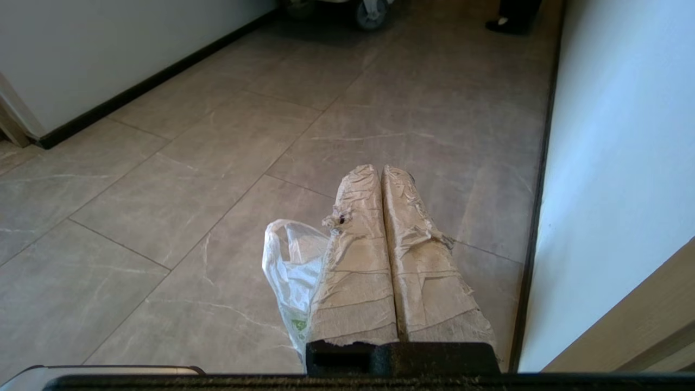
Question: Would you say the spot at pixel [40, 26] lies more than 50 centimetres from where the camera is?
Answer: Yes.

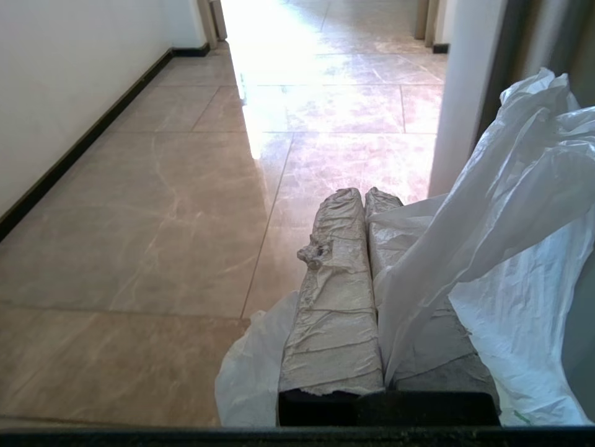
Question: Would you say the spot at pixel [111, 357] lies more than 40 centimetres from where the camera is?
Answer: Yes.

